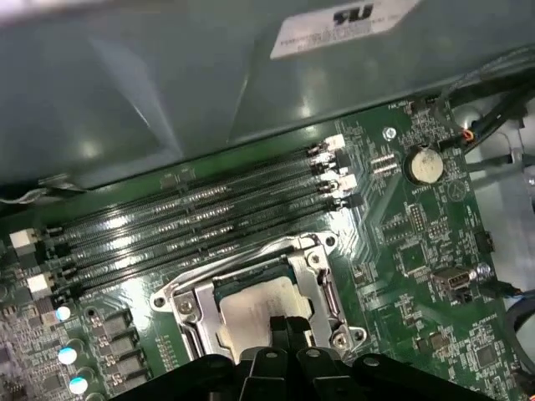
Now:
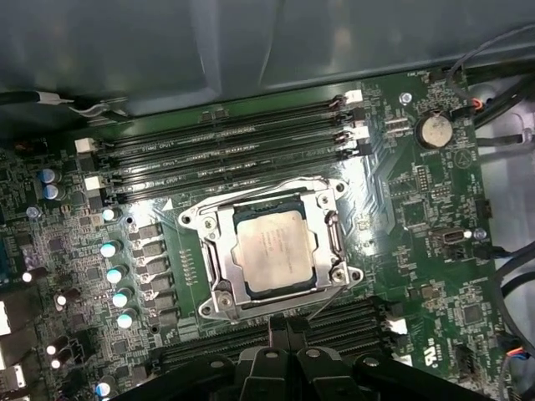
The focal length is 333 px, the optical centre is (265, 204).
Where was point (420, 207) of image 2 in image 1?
[418, 250]
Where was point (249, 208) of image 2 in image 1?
[231, 279]
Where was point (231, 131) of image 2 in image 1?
[200, 194]
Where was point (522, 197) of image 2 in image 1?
[519, 220]
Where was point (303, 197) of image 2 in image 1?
[290, 259]
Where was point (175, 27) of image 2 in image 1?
[110, 116]
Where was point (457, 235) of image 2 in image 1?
[462, 277]
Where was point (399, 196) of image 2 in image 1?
[395, 241]
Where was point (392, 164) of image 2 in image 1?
[383, 206]
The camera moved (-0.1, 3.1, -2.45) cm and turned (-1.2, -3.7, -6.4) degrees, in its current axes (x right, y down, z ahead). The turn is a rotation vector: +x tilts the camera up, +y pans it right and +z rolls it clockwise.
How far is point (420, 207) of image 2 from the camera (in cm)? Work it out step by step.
Same point in image 1: (418, 250)
Lens distortion: small
Without the rotation = (418, 250) rotated by (1.2, 3.7, 6.4) degrees = (438, 263)
Parallax in y = 263 − 207 = 56 px
Pixels from centre = 263 − 204 = 59 px
Depth = (focal length × move down − pixels from centre × move ahead) ÷ parallax = (333 × 3.1 − 59 × (-2.45)) ÷ 56 = (1032.3 − (-144.55)) ÷ 56 = 1176.85 ÷ 56 = 21.0 cm
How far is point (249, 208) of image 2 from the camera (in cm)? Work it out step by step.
Same point in image 1: (231, 279)
Lens distortion: small
Without the rotation = (231, 279) rotated by (1.2, 3.7, 6.4) degrees = (245, 268)
Parallax in y = 268 − 208 = 60 px
Pixels from centre = 268 − 204 = 64 px
Depth = (focal length × move down − pixels from centre × move ahead) ÷ parallax = (333 × 3.1 − 64 × (-2.45)) ÷ 60 = (1032.3 − (-156.8)) ÷ 60 = 1189.1 ÷ 60 = 19.8 cm
